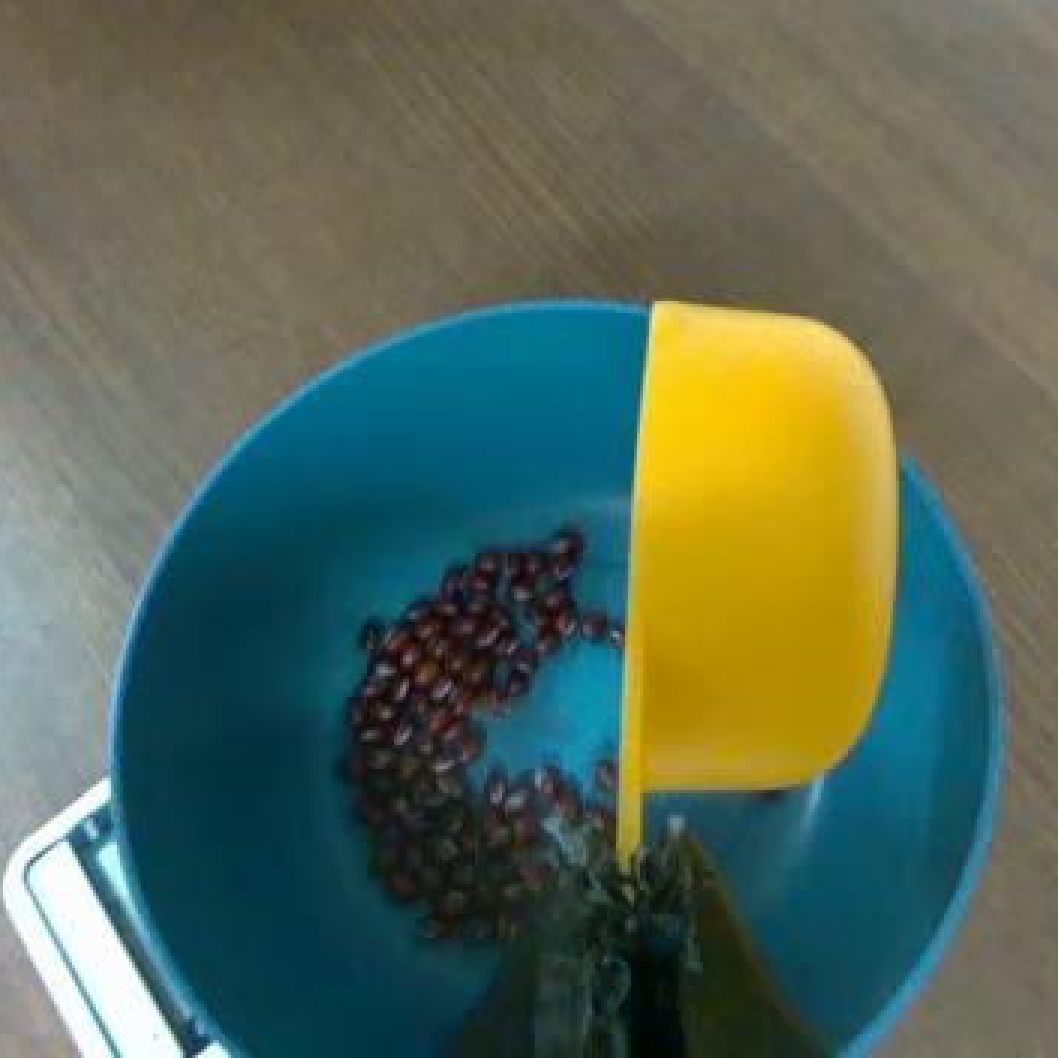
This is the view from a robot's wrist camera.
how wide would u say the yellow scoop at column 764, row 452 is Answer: Close to 2.9 cm.
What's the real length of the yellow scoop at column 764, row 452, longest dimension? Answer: I'd put the yellow scoop at column 764, row 452 at 5.6 cm.
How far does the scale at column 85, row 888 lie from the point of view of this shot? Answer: Estimated at 25.0 cm.
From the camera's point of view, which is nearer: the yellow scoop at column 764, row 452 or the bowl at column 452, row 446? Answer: The yellow scoop is the nearer one.
